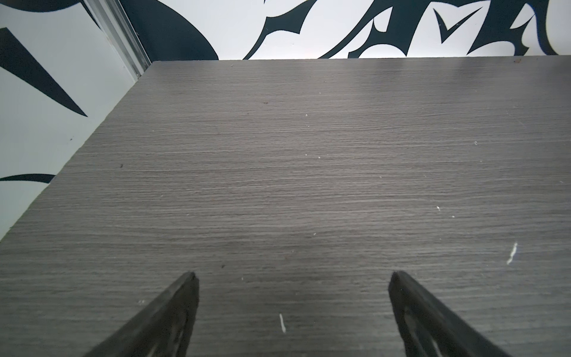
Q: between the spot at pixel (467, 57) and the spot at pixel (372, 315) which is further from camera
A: the spot at pixel (467, 57)
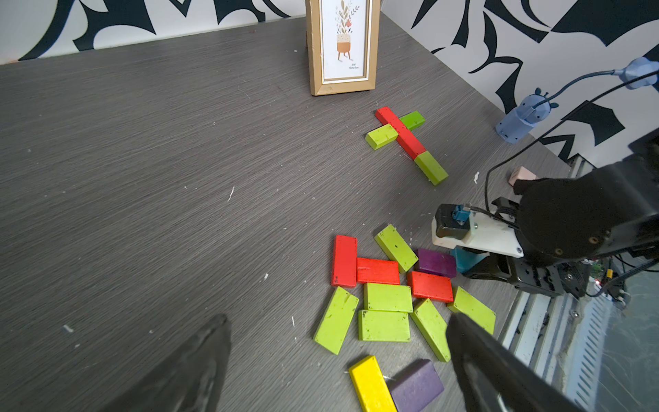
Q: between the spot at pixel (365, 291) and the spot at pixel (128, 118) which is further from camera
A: the spot at pixel (128, 118)
